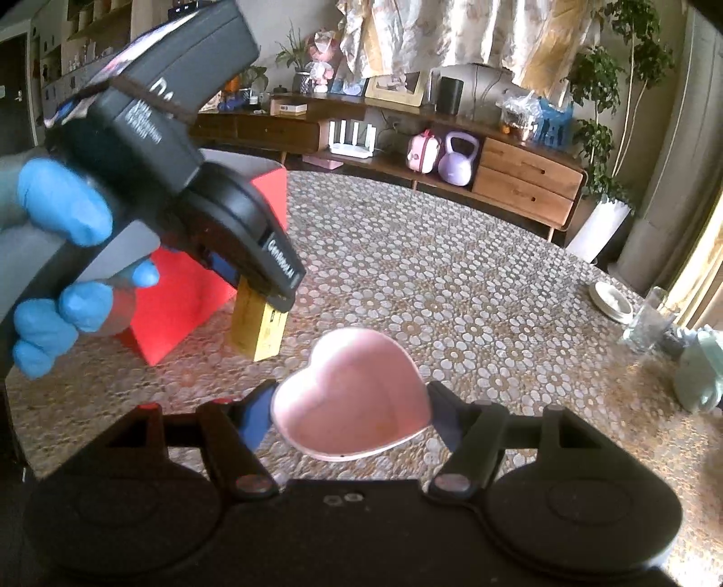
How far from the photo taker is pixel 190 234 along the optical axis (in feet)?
0.438

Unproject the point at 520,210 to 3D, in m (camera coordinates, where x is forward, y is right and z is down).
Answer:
(1.444, 0.802, -0.475)

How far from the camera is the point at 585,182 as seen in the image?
3.963 feet

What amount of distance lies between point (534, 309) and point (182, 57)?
1.315 feet

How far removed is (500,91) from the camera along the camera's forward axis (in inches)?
55.30

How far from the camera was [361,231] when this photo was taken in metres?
0.445

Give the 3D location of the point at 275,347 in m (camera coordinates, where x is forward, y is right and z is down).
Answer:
(0.252, -0.061, 0.030)

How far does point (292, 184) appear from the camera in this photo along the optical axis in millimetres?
549

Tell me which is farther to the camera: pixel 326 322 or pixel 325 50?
pixel 325 50

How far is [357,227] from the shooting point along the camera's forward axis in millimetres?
453

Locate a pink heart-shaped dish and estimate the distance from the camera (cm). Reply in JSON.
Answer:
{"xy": [353, 398], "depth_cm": 13.5}

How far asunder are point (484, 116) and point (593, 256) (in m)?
0.952

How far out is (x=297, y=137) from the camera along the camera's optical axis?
169.1 centimetres

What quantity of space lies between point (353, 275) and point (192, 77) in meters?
0.290

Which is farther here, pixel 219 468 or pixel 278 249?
pixel 278 249

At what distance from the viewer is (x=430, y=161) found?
1527 mm

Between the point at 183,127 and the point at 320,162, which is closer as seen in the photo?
the point at 183,127

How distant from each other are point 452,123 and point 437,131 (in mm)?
128
